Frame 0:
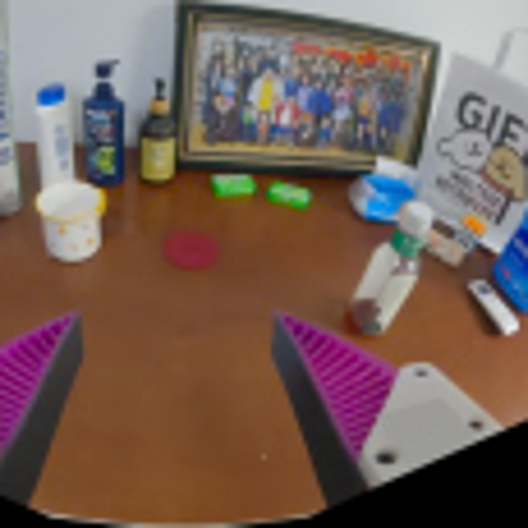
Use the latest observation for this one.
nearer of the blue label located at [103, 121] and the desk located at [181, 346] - the desk
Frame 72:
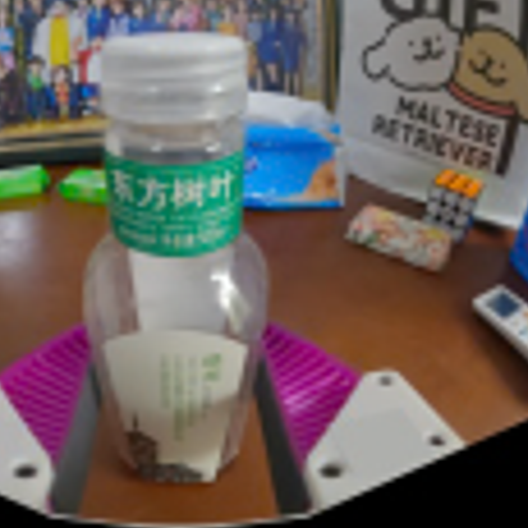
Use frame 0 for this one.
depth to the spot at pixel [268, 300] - 23.1 inches
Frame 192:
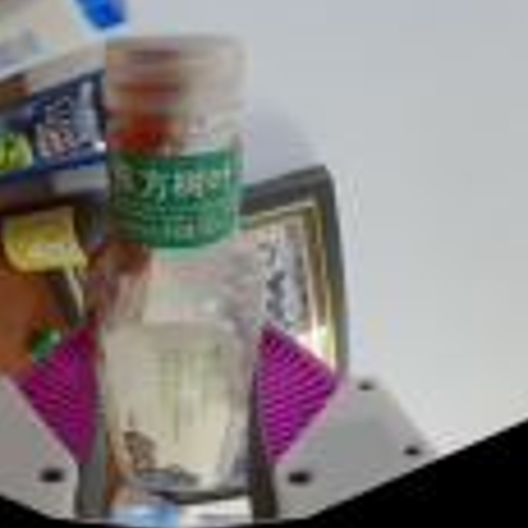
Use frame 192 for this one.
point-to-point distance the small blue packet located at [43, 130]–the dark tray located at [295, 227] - 11.5 inches
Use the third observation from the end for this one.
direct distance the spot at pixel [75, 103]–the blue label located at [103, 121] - 7.8 inches
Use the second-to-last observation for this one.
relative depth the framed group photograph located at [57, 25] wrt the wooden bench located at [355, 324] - 3.6 inches
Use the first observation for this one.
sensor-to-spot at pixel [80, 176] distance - 28.4 inches
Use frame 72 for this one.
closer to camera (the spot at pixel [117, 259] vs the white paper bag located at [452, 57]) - the spot at pixel [117, 259]
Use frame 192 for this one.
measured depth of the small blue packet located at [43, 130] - 10.8 inches
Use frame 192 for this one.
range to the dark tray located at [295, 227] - 18.2 inches
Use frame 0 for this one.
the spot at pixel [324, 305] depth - 23.7 inches
